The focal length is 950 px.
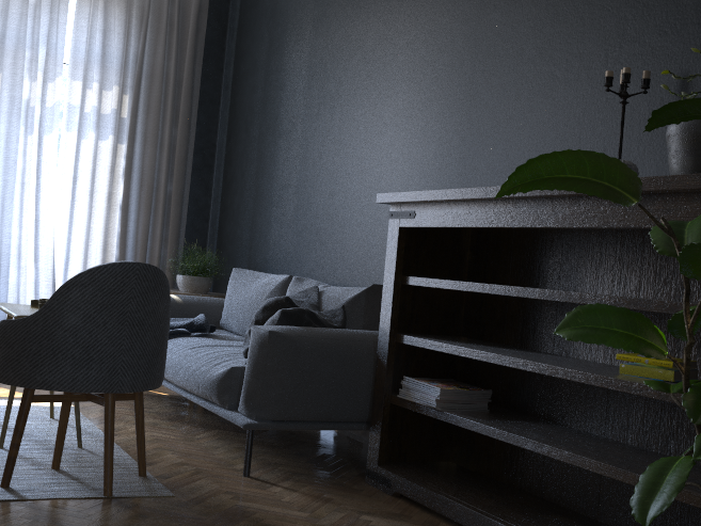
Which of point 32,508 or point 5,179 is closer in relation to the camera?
point 32,508

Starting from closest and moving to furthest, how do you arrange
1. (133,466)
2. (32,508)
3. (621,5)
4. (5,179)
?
(32,508) < (621,5) < (133,466) < (5,179)

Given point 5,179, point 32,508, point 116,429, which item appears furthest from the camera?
point 5,179

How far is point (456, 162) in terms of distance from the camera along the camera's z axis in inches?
166

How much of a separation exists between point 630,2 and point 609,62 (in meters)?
0.21

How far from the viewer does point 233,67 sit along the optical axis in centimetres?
697

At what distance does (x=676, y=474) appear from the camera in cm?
168

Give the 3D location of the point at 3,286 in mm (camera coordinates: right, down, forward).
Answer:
(-2300, 156, 6236)

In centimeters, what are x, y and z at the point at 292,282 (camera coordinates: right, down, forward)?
(-30, 10, 489)

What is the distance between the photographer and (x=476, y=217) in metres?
3.30

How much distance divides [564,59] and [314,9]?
2499 mm

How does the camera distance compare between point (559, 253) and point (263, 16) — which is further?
point (263, 16)

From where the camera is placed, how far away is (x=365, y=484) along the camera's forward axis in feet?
12.4

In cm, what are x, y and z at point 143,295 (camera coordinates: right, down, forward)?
(-71, 11, 325)

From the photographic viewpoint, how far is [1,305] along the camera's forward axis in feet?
14.0

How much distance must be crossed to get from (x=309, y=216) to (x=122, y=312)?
244cm

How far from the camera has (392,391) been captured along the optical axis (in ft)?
12.6

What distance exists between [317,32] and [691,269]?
435cm

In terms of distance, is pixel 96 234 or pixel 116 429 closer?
pixel 116 429

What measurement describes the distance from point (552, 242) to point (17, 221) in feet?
13.4

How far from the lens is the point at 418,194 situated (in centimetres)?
356

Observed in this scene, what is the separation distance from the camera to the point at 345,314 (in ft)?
13.8

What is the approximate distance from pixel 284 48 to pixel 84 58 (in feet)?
4.78
